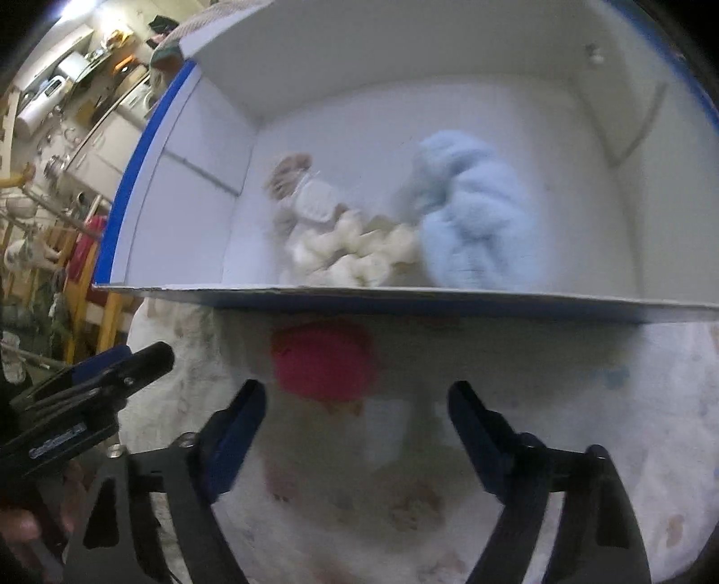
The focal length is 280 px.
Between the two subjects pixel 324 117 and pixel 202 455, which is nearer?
pixel 202 455

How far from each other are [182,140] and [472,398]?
0.864 ft

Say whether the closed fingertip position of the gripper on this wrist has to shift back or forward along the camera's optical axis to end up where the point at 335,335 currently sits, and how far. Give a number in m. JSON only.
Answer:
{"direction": "forward", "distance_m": 0.019}

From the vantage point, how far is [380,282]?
0.412ft

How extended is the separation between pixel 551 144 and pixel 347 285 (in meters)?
0.177

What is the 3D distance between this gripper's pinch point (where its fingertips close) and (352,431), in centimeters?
3.8

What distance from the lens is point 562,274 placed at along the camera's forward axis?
12.7 centimetres

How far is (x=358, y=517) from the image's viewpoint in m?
0.128

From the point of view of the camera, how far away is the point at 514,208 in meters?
0.087

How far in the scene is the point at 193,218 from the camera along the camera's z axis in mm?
190

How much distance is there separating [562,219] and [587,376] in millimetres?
95

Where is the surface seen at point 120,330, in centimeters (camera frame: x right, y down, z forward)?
(-121.5, 9.4, 102.6)

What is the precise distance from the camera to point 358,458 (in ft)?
0.463

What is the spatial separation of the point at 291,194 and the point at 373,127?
3.73 inches

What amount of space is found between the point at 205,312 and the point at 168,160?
0.134m

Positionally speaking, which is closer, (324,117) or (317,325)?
(317,325)

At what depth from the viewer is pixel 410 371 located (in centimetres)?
14.9

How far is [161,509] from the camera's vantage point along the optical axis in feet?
0.561

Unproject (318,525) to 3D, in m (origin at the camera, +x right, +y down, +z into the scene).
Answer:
(-0.024, 0.131, 0.131)

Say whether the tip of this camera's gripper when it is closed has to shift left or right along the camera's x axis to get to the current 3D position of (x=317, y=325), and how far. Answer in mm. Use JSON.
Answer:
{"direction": "left", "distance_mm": 26}

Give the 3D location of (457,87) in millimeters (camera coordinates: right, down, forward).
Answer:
(83, -188, 163)

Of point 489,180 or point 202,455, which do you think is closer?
point 202,455

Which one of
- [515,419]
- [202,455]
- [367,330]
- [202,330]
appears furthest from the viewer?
[202,330]

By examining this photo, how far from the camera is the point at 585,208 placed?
0.123 metres

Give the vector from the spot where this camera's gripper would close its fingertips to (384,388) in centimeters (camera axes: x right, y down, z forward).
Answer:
(1.4, 0.6, 2.1)

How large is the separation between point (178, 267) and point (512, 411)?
9.64 inches

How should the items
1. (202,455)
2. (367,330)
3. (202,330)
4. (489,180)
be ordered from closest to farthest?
(202,455)
(489,180)
(367,330)
(202,330)
